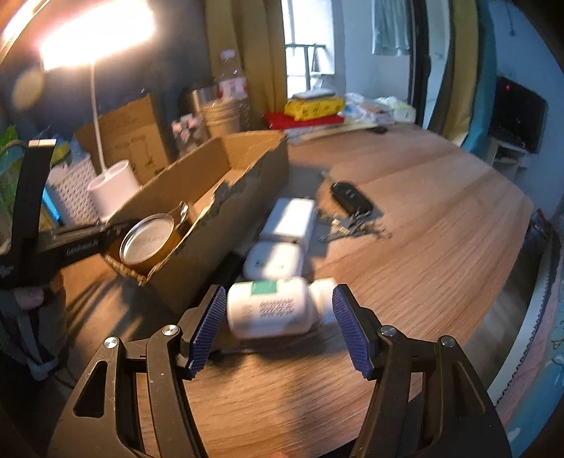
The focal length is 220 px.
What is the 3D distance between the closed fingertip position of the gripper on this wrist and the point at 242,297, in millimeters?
30

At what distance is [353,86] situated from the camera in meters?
1.908

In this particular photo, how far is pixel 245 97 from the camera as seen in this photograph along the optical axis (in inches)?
16.00

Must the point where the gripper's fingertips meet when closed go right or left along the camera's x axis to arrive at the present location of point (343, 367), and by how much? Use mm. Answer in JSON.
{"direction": "right", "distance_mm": 47}

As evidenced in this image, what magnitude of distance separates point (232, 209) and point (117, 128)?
29.5cm

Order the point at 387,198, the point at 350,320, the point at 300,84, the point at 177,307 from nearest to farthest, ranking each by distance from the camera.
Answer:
the point at 350,320 → the point at 177,307 → the point at 387,198 → the point at 300,84

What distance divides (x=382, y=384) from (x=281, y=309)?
0.095 m

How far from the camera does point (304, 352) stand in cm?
14.7

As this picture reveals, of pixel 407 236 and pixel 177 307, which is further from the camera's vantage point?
pixel 407 236

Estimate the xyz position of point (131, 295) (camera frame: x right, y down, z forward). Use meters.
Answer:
(-0.163, 0.072, 0.193)

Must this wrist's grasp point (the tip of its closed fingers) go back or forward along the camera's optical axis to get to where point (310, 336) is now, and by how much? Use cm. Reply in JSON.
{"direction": "forward", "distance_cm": 2.7}

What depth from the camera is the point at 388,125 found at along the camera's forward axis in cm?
49.4

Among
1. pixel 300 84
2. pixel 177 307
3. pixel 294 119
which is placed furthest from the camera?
pixel 300 84

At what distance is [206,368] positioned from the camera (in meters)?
0.141

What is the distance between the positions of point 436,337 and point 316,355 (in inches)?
4.18

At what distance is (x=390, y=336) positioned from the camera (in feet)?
0.226

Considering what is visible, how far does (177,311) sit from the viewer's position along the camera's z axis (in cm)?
15.8

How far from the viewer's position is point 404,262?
0.195 m

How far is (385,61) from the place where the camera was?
1.402 m

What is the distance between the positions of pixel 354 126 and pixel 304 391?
532 mm

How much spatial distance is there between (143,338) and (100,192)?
25.7cm

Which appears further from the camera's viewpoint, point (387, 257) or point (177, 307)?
point (387, 257)

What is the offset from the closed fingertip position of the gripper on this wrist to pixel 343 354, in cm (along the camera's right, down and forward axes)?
(4.8, 5.8, 1.2)

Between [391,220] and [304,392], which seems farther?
[391,220]

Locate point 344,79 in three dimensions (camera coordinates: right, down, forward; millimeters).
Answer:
(701, -1616, 1833)

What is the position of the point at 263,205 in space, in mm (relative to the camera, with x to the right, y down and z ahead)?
(-18, -31, 262)

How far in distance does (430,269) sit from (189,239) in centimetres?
22.6
